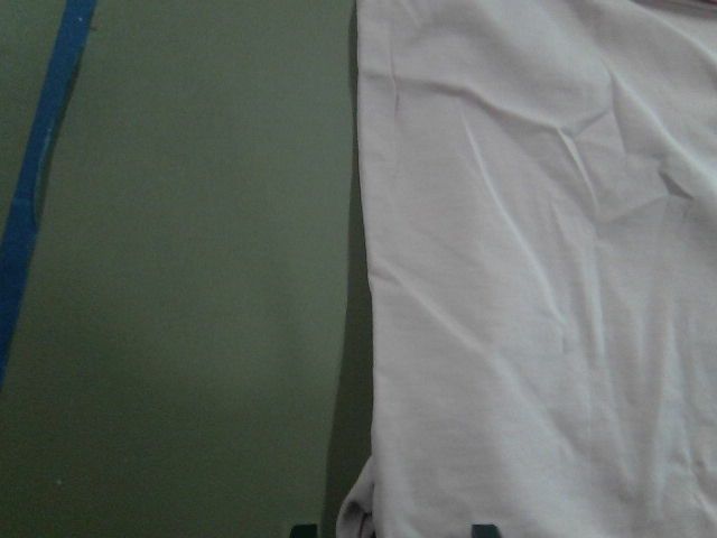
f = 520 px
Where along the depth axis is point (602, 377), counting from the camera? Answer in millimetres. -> ~199 millimetres
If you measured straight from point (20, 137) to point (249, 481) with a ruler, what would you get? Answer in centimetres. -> ~13.9 centimetres
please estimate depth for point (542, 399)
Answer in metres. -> ~0.193 metres
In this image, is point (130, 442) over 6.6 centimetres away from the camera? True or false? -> true
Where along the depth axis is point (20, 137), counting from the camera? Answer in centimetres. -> ~17.6 centimetres
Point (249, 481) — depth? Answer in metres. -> ~0.168 metres
